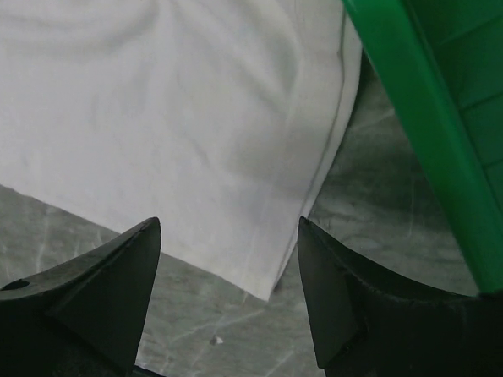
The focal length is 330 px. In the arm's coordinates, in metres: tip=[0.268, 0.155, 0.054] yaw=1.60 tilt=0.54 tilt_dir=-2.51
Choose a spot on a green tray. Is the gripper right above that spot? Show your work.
Green tray: pixel (436, 68)
Where the gripper would land: (255, 187)
Offset right in the image: about 0.066 m
Offset up in the image: about 0.071 m
Image right, in the arm's axes = (cos(yaw), sin(yaw)) = (cos(1.60), sin(1.60)) = (-0.029, 1.000)
Image up, in the arm's axes = (-sin(yaw), cos(yaw)) = (-1.000, -0.029)
Move = offset right * image right + offset up * image up = 0.066 * (-0.029, 1.000) + 0.071 * (-1.000, -0.029) = (-0.073, 0.064) m
New position = tip + move = (0.268, 0.155) + (-0.073, 0.064) = (0.195, 0.219) m
Distance to move = sqrt((-0.073)^2 + 0.064^2) = 0.097 m
Lined up (within 0.02 m)? 0.097 >= 0.02, so no
